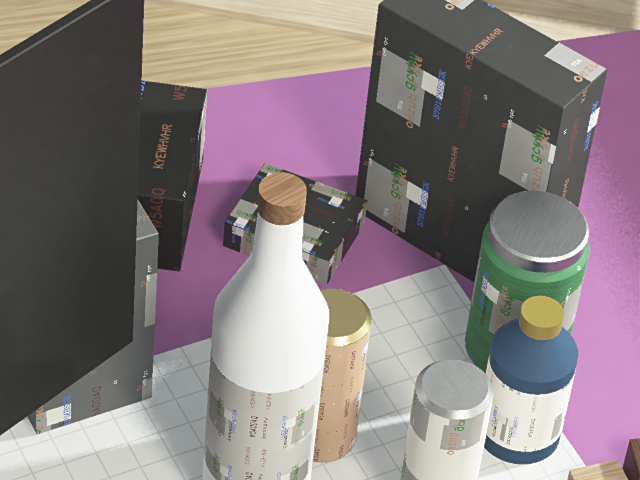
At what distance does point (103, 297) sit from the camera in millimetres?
1688

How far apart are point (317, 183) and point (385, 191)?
5.5 cm

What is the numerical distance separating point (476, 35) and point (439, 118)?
77 millimetres

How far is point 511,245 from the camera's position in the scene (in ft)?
5.916

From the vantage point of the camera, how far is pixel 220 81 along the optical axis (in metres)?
3.036

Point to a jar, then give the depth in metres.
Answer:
(526,264), 1.801 metres

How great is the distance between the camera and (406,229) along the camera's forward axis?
6.497 feet

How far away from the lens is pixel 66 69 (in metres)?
1.508

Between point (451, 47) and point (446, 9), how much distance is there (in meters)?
0.039

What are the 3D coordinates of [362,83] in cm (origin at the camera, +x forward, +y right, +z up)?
(211.3, 3.5, 13.0)

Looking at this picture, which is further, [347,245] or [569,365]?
[347,245]

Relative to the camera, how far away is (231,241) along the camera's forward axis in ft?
6.438

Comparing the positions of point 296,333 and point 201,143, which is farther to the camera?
point 201,143

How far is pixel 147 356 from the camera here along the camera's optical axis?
5.978 ft

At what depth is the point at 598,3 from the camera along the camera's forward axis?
3.169 meters

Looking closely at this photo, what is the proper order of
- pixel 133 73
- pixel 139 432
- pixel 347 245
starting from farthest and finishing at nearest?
pixel 347 245 > pixel 139 432 > pixel 133 73

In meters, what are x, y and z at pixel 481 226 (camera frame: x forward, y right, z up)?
(1.921, 0.122, 0.010)

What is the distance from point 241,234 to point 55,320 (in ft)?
1.051
